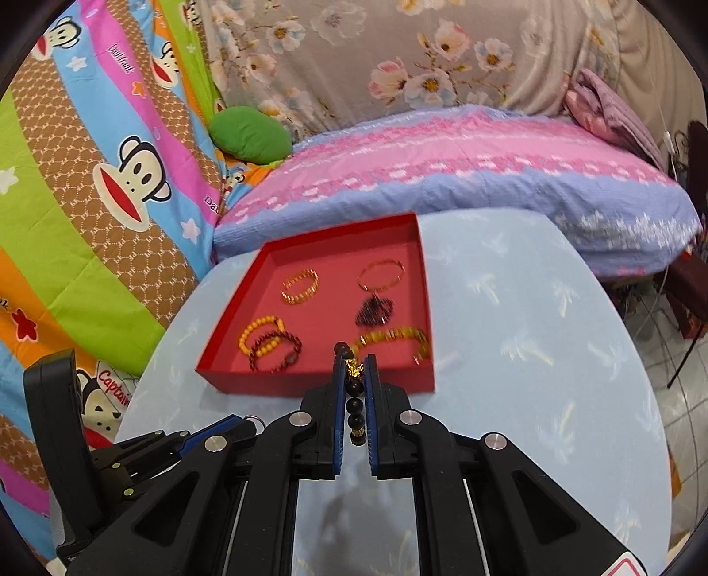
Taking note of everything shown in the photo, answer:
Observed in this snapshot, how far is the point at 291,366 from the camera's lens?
11.25 inches

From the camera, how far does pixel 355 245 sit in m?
0.40

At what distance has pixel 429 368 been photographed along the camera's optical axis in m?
0.19

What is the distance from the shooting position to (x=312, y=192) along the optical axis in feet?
1.90

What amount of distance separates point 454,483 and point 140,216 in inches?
23.72

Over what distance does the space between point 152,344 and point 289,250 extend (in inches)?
12.23

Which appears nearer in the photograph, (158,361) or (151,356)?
(158,361)

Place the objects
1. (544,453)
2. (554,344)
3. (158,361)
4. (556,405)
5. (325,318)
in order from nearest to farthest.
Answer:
1. (544,453)
2. (556,405)
3. (554,344)
4. (325,318)
5. (158,361)

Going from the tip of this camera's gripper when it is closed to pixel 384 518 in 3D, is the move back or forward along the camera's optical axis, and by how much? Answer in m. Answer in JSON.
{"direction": "forward", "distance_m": 0.025}

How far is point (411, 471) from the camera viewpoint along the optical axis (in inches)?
2.48

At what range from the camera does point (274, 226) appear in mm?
541

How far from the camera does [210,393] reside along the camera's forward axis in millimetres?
288

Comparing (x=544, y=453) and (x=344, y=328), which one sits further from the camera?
(x=344, y=328)

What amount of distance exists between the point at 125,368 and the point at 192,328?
0.539ft

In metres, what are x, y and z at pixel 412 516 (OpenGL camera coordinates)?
(0.042, -0.159, -0.150)

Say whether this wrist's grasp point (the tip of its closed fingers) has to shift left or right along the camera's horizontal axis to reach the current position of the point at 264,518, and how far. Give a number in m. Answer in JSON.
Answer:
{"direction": "left", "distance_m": 0.020}

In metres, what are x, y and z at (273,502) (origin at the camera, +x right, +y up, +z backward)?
(-0.018, -0.044, -0.045)

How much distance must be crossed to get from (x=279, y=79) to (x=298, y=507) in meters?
1.35

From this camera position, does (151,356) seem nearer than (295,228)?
Yes

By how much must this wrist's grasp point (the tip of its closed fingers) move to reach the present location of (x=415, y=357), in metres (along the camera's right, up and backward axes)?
(0.055, -0.019, -0.120)

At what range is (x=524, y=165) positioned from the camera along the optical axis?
17.17 inches

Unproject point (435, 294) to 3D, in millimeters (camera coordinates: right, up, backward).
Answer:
(90, 4, -302)

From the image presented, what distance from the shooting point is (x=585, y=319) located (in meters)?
0.21

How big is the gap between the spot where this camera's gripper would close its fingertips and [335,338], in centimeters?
17.1

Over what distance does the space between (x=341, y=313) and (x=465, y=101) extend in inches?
44.77

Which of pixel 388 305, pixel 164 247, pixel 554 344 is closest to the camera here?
pixel 554 344

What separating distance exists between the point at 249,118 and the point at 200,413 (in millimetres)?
1008
